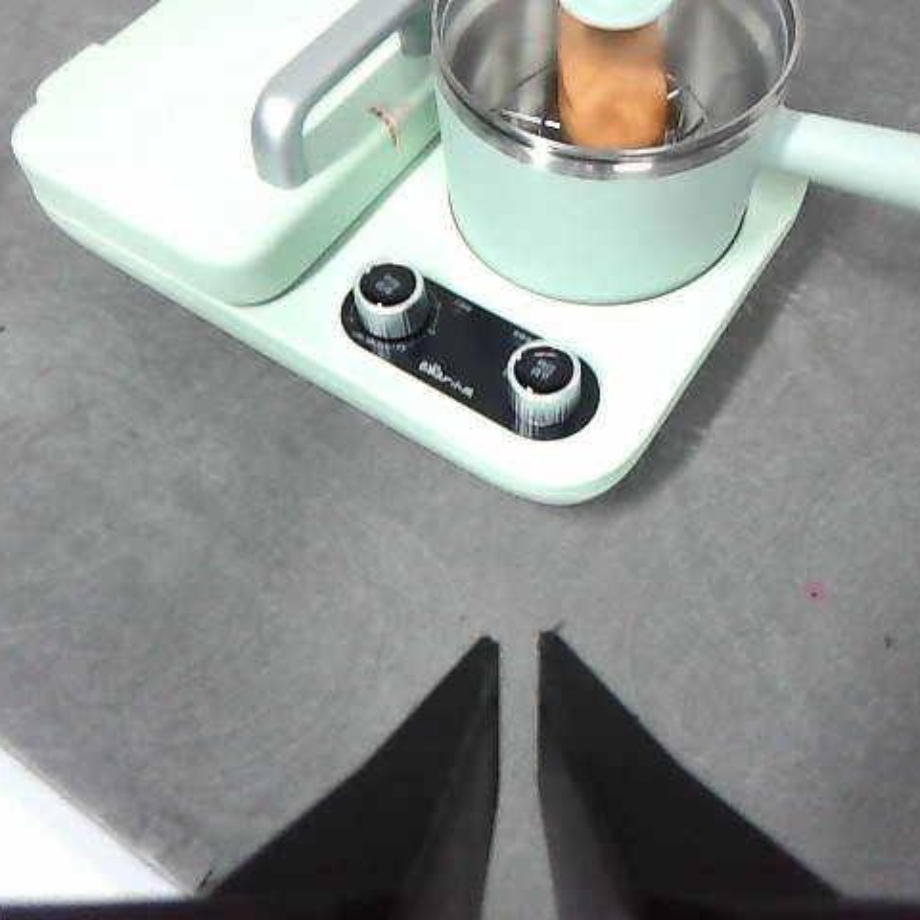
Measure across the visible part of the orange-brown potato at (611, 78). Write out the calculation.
True span ≈ 4.6 cm
Edges: (560, 78), (666, 78)
Span in pixels = 666 - 560 = 106 px
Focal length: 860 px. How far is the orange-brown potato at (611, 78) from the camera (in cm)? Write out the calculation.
Distance from the camera = focal length · true span / span in pixels = 860 · 4.6 / 106 = 37.3 cm
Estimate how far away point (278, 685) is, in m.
0.387
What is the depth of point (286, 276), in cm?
41.2
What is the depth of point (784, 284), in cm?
49.3
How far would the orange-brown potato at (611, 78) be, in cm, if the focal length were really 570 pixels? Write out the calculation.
Distance from the camera = focal length · true span / span in pixels = 570 · 4.6 / 106 = 24.7 cm
